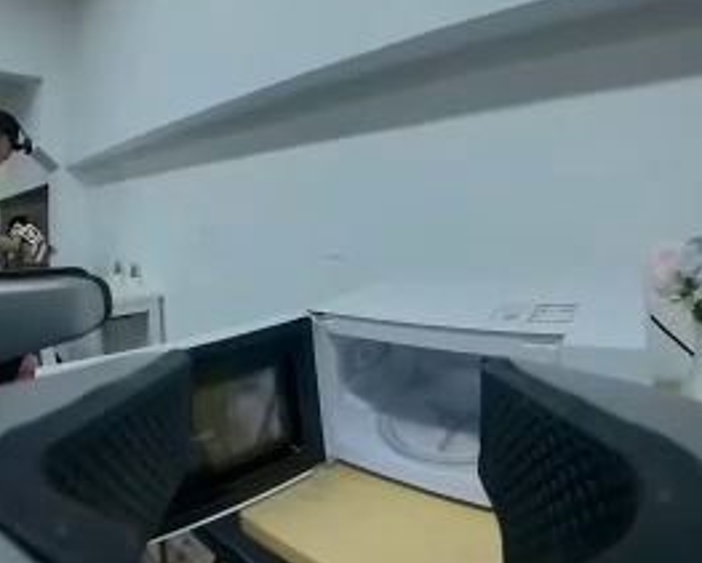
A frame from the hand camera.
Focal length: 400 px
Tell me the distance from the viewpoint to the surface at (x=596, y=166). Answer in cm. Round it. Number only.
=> 74
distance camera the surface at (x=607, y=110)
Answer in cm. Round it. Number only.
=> 70
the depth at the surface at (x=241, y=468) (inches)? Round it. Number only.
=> 22
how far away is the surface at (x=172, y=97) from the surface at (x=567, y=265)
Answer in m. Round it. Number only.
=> 1.48
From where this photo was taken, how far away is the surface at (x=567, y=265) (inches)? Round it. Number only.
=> 32
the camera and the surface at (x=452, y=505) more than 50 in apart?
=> No
